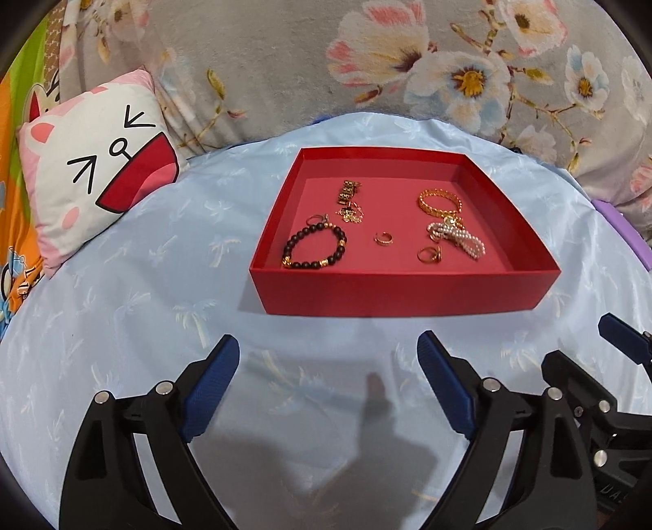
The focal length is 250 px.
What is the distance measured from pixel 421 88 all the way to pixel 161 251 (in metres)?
0.49

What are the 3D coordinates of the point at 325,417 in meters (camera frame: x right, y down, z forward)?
(-0.001, 0.089, 0.126)

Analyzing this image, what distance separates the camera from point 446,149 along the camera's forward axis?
0.37 meters

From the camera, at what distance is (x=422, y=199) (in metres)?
0.30

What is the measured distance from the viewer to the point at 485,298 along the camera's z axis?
157 mm

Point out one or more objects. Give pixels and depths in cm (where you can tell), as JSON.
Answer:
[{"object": "pearl-studded clip", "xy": [459, 239], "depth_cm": 22.6}, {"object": "shallow red cardboard tray", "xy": [401, 292], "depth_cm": 15.6}, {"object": "dark stone", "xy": [293, 240], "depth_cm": 24.0}, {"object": "white cartoon-face cushion", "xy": [96, 171]}, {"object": "small open gold ring", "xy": [384, 239]}, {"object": "pale blue palm-print bedsheet", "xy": [135, 294], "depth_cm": 20.1}]

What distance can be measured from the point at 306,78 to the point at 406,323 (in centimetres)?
42.9

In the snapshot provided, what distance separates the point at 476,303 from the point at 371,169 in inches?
9.56

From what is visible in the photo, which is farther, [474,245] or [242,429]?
[474,245]

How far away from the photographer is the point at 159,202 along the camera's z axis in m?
0.33

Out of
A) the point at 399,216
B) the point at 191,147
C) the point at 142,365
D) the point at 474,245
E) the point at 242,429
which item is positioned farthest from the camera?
the point at 191,147

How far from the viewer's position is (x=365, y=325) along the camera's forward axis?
17.5cm

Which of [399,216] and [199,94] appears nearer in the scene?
[399,216]

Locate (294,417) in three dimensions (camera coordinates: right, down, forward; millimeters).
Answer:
(-19, 90, 127)

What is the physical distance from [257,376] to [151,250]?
223 millimetres

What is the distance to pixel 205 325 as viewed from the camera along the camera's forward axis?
17.5cm

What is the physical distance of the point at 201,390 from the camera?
0.232 feet

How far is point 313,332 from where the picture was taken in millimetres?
173
